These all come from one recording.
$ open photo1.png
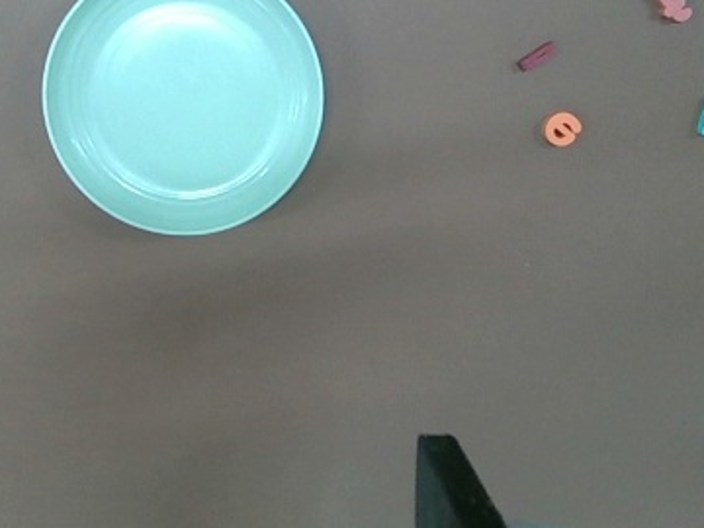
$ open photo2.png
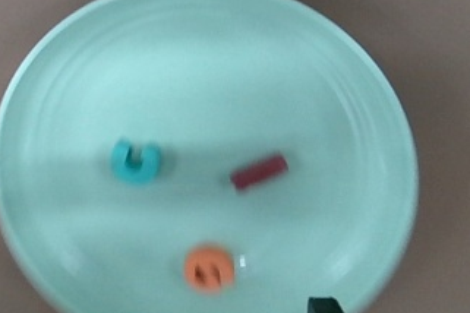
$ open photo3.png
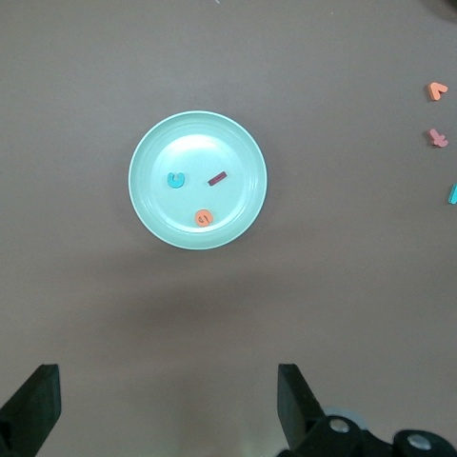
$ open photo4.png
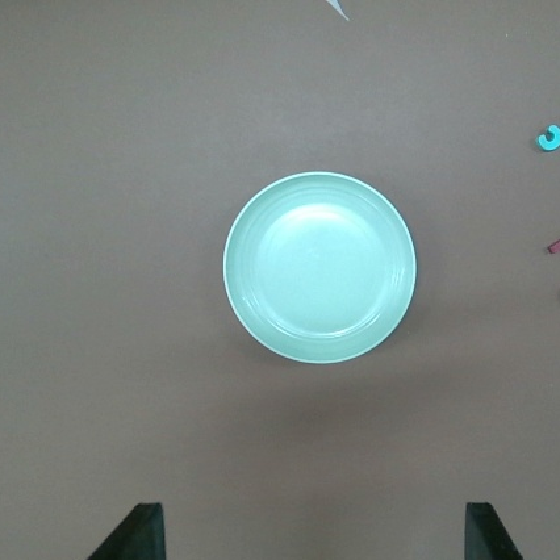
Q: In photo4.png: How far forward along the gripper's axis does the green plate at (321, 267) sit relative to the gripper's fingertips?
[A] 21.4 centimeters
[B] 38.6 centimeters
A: [B] 38.6 centimeters
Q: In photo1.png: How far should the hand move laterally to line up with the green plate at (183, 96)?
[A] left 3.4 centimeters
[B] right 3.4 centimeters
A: [A] left 3.4 centimeters
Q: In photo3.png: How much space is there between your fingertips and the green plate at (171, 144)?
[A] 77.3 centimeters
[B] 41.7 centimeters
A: [B] 41.7 centimeters
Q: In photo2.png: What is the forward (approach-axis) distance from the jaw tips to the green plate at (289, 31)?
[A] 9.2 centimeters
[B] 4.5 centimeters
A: [A] 9.2 centimeters
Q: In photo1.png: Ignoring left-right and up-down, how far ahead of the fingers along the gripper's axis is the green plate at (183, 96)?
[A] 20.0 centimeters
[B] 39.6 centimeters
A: [B] 39.6 centimeters
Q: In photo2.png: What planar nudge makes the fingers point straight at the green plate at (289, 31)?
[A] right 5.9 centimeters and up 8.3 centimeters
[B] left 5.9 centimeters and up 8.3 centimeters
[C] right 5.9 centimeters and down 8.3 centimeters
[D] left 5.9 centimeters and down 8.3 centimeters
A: [A] right 5.9 centimeters and up 8.3 centimeters
